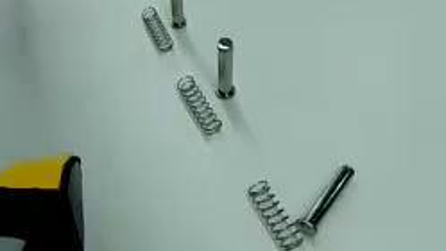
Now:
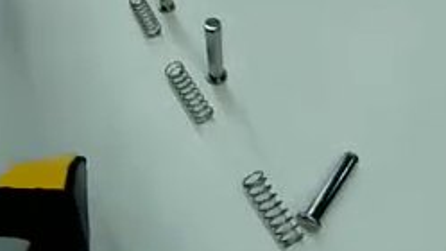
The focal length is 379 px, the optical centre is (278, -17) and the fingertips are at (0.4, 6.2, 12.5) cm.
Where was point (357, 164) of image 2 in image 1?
[353, 177]
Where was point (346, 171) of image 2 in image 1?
[342, 182]
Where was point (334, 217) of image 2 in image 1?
[329, 225]
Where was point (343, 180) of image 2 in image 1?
[339, 190]
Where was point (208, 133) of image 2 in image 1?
[216, 144]
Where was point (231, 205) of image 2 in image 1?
[236, 211]
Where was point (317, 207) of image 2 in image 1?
[314, 214]
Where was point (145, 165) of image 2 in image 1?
[155, 172]
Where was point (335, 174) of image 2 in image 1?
[332, 185]
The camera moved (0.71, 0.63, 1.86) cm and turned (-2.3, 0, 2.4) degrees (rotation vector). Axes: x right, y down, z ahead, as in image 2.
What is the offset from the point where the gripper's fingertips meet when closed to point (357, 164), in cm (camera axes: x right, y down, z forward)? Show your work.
Same point in image 1: (353, 177)
Lens distortion: too large to triangulate
Depth by eye ≈ 23.2 cm
Right of the camera ≈ 5.4 cm
Down from the camera ≈ 12.3 cm
From the fingertips = (right, down, depth) - fingertips = (5.4, 12.3, 23.2) - (0.4, 6.2, 12.5) = (5.0, 6.1, 10.7) cm
Between the fingers? no
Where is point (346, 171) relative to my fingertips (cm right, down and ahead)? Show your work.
Same point in image 1: (342, 182)
Lens distortion: too large to triangulate
Depth by eye ≈ 22.0 cm
Right of the camera ≈ 4.4 cm
Down from the camera ≈ 12.1 cm
From the fingertips = (right, down, depth) - fingertips = (4.4, 12.1, 22.0) - (0.4, 6.2, 12.5) = (4.0, 5.9, 9.5) cm
Between the fingers? no
